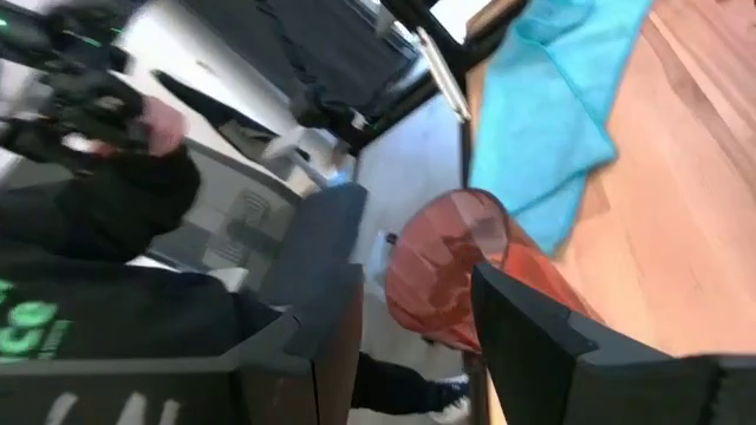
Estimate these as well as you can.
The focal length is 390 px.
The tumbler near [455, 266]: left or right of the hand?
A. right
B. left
A
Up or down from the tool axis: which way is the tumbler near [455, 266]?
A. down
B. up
A
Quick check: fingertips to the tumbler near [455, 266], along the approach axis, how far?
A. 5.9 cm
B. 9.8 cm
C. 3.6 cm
B
